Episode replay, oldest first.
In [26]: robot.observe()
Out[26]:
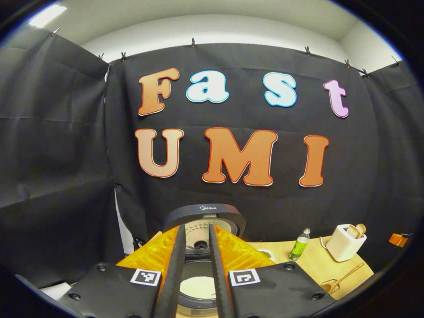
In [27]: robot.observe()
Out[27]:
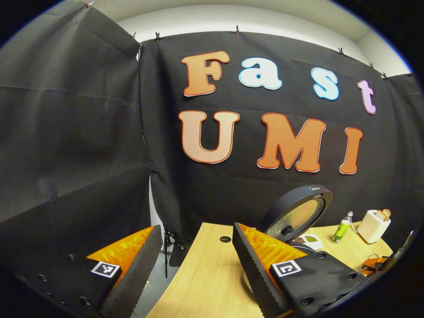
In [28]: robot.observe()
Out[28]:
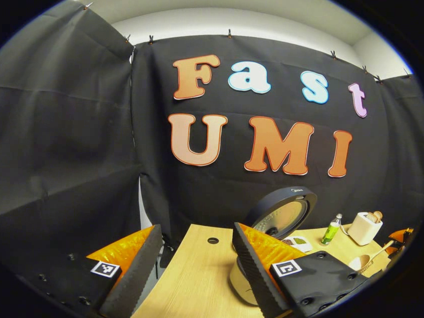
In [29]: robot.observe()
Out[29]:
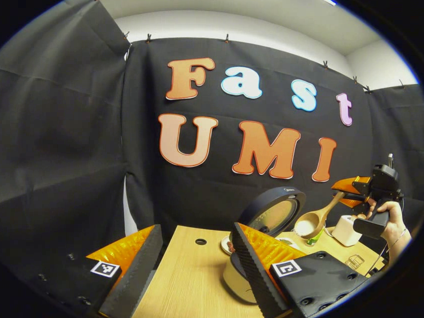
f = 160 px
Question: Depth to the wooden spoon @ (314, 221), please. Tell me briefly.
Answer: Estimated at 29.9 cm.

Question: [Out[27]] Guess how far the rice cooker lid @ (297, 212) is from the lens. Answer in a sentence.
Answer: I'd say 37.2 cm.

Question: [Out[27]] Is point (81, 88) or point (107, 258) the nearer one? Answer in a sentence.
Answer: It looks like point (107, 258) is nearer.

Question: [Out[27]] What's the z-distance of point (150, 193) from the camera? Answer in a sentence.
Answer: Point (150, 193) sits about 98.2 cm away.

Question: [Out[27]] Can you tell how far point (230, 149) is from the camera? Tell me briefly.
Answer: Somewhere near 83.1 cm.

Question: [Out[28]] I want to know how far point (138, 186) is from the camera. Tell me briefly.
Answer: Looks like 94.0 cm.

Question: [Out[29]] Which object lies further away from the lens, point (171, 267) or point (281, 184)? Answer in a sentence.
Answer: Point (281, 184) is deeper.

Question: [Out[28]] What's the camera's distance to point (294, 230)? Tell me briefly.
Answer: 43.8 cm or so.

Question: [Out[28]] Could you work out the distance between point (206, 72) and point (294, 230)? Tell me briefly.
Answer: Looks like 94.2 cm.

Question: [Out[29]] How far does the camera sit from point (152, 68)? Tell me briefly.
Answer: Close to 79.3 cm.

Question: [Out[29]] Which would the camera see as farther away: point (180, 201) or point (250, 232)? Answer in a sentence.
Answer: The farther one is point (180, 201).

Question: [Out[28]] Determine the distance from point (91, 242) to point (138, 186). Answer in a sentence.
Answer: I'd say 53.3 cm.

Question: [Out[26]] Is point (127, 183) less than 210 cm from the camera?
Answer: yes

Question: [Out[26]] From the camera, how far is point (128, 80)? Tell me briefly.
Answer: Approximately 85.7 cm.

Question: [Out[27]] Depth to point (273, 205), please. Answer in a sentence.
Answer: The depth is 34.7 cm.

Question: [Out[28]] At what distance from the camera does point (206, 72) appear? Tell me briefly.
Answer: Roughly 78.4 cm from the viewpoint.

